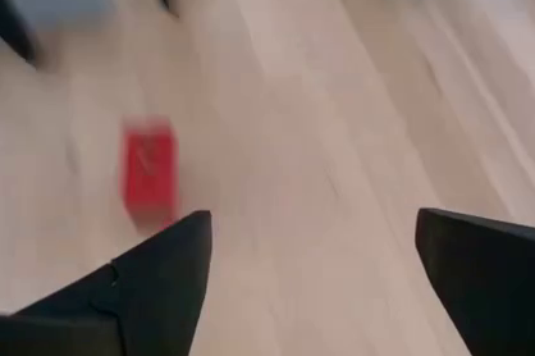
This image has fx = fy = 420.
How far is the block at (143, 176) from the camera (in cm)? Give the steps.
Real size: about 2.6 cm
Edge pixels: (122, 177), (175, 175)
Size in the image = sqrt((175 - 122)^2 + (177 - 175)^2) = 53 px
Depth = focal length * real size / size in the image = 420 * 2.6 / 53 = 20.6 cm
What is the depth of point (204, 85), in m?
0.322
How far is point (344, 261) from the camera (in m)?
0.270
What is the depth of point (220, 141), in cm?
30.0
